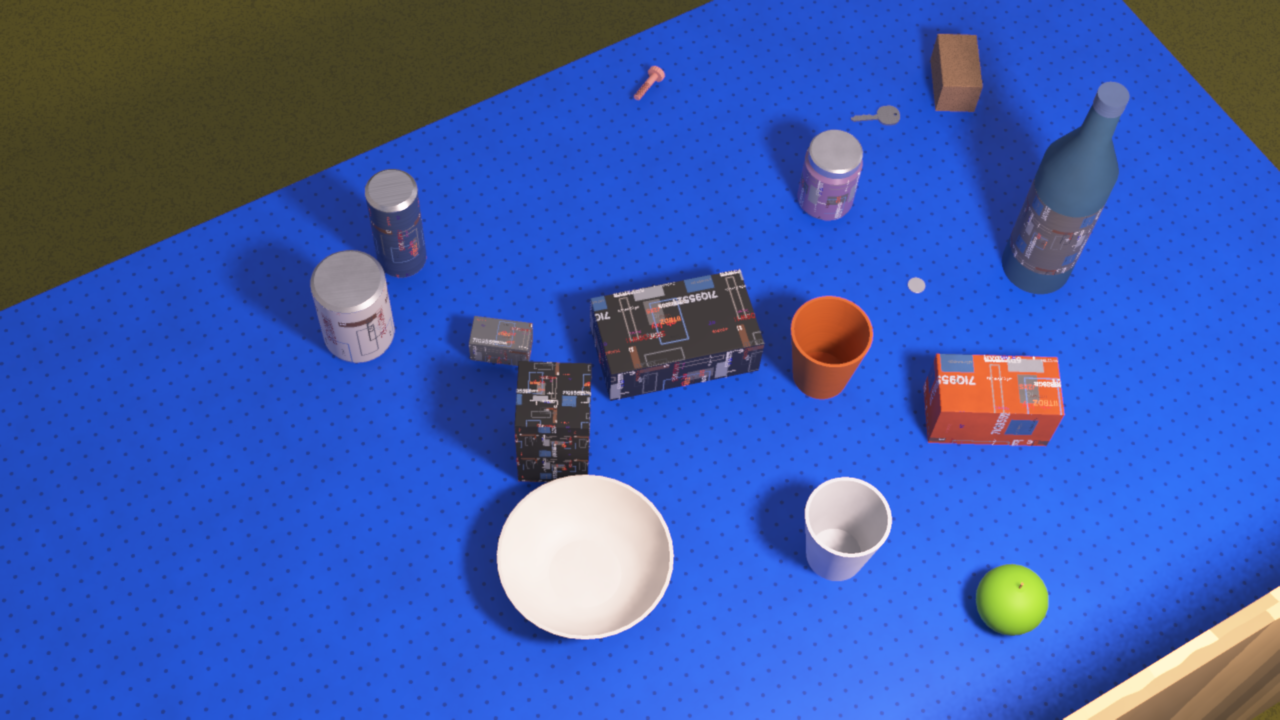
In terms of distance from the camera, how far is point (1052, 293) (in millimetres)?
1826

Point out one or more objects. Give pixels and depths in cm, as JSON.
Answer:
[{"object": "cup", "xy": [844, 527], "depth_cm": 167.2}, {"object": "bowl", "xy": [585, 557], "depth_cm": 165.3}]

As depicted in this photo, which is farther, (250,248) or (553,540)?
(250,248)

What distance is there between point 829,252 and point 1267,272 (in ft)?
1.59

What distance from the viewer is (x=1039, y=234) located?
173.8cm

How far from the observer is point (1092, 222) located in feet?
5.63

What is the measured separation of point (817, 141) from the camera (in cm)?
179.7

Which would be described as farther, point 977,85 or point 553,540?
point 977,85

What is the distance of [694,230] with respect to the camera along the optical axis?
184.9 cm

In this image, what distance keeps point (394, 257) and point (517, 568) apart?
0.37 metres

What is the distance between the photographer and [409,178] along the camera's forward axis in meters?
1.71

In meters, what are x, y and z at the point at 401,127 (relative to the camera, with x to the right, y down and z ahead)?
(-0.386, -0.377, 2.718)

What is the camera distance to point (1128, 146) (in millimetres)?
1926

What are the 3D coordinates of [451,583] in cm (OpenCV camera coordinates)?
(-18.4, 21.8, 163.9)

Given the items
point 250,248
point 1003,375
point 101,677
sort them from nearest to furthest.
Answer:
point 101,677 → point 1003,375 → point 250,248

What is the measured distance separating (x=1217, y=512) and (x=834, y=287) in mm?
457

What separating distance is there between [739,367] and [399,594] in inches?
16.52

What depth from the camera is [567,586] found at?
163.8 cm
